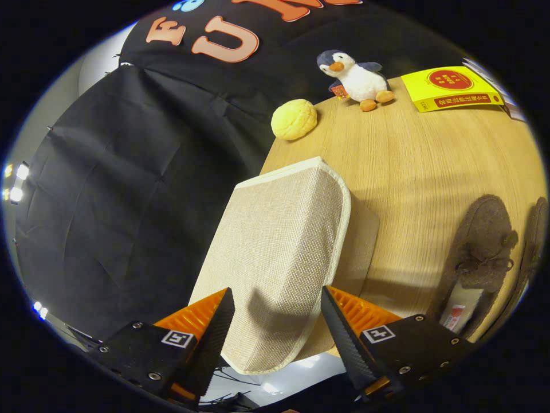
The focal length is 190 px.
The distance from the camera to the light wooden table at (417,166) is 24.5 centimetres.
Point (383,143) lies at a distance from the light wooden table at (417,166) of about 10.6 centimetres.
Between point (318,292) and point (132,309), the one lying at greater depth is point (132,309).
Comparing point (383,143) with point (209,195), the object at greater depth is point (209,195).
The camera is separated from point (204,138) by 91.9 centimetres.
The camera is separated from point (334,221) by 16.0 centimetres.
